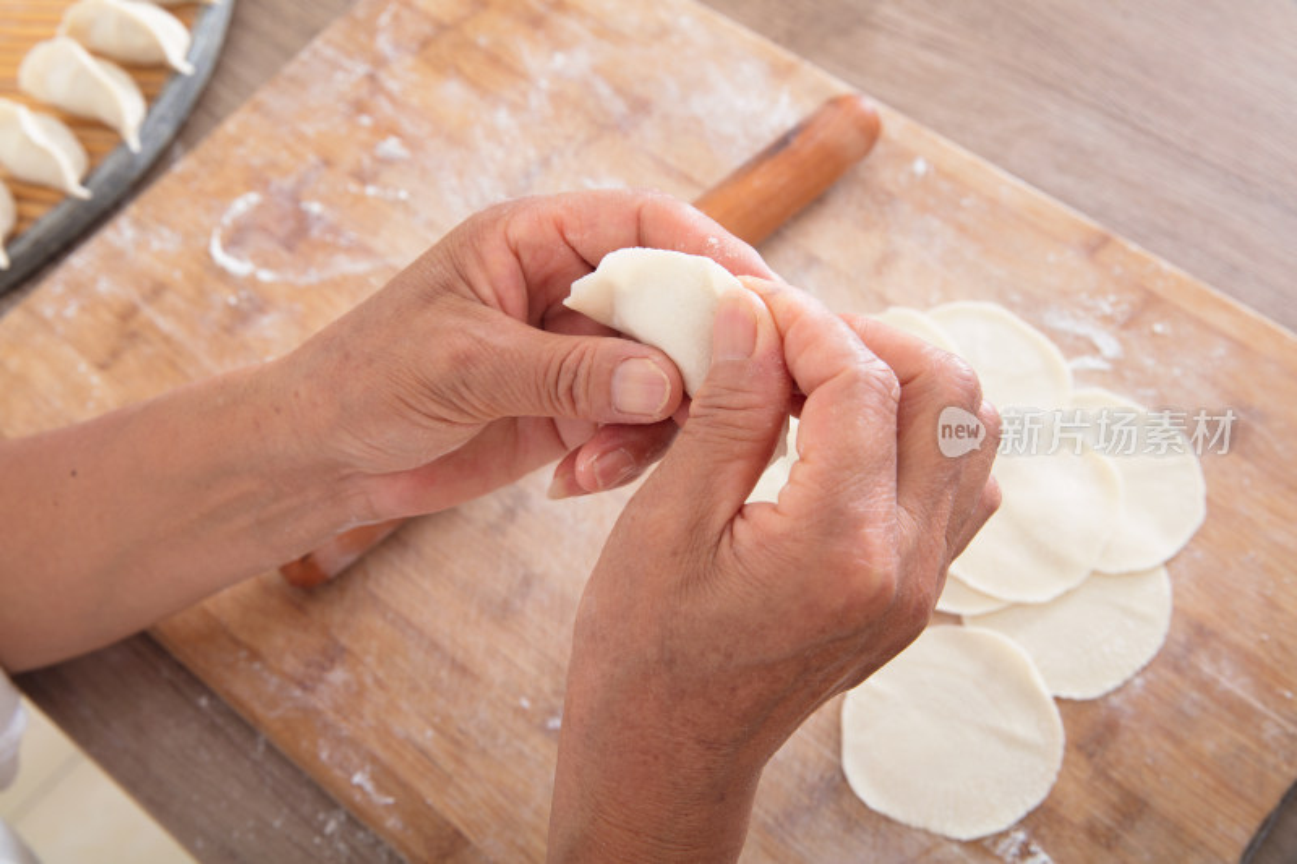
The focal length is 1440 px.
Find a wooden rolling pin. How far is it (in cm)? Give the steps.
Location: (736, 211)
Opposite edges: (299, 585), (868, 104)
Size in the image = √((868 − 299)² + (585 − 104)²) = 745 px
True size ≈ 28.0 cm
Depth = focal length × true size / size in the image = 1440 × 28.0 / 745 = 54.1 cm
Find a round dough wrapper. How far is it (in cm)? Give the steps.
Location: (954, 735)
Opposite edges: (843, 751), (1061, 718)
Size in the image = √((1061 − 843)² + (751 − 718)²) = 220 px
True size ≈ 7.2 cm
Depth = focal length × true size / size in the image = 1440 × 7.2 / 220 = 47.1 cm
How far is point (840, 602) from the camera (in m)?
0.346
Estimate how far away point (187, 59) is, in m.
0.611
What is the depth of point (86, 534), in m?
0.476
